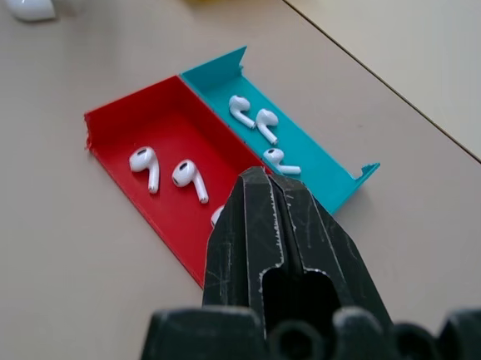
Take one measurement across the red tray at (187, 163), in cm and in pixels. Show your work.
Actual size ~ 7.8 cm
Endpoints: (135, 206), (229, 129)
Size in the image = sqrt((229 - 135)**2 + (206 - 129)**2) = 122 px
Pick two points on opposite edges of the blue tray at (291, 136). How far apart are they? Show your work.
Actual size ~ 14.9 cm
Endpoints: (207, 63), (353, 190)
Size in the image = sqrt((353 - 207)**2 + (190 - 63)**2) = 194 px
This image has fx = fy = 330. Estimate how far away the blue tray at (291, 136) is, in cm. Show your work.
Distance from the camera = focal length * actual size / size in the image = 330 * 14.9 / 194 = 25.3 cm
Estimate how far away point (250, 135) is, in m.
0.256
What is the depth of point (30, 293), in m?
0.169
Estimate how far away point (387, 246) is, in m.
0.229
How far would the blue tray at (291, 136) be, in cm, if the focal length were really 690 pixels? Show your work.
Distance from the camera = focal length * actual size / size in the image = 690 * 14.9 / 194 = 53.0 cm
